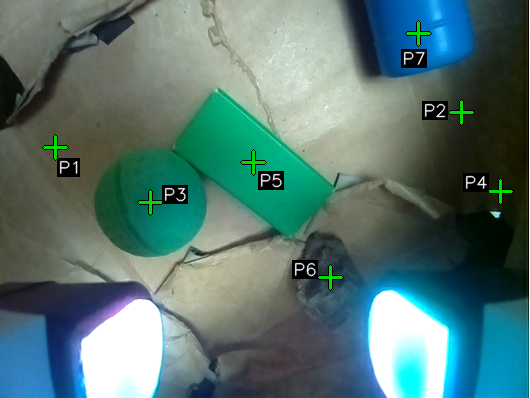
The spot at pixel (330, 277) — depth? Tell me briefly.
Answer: The spot at pixel (330, 277) sits 4.7 in from the camera.
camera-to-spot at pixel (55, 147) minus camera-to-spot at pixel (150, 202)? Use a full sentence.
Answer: The distance from the camera to the spot at pixel (55, 147) exceeds that to the spot at pixel (150, 202) by 0.8 in.
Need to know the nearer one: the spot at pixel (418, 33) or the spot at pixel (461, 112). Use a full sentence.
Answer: Between the spot at pixel (418, 33) and the spot at pixel (461, 112), the lens is nearest to the spot at pixel (418, 33).
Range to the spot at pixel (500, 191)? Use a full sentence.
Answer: The spot at pixel (500, 191) has a depth from the camera of 4.7 in.
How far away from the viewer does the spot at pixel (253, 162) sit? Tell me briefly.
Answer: The depth of the spot at pixel (253, 162) is 4.2 in.
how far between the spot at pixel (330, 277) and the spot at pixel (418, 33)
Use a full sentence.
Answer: The distance of the spot at pixel (330, 277) from the spot at pixel (418, 33) is about 3.9 in.
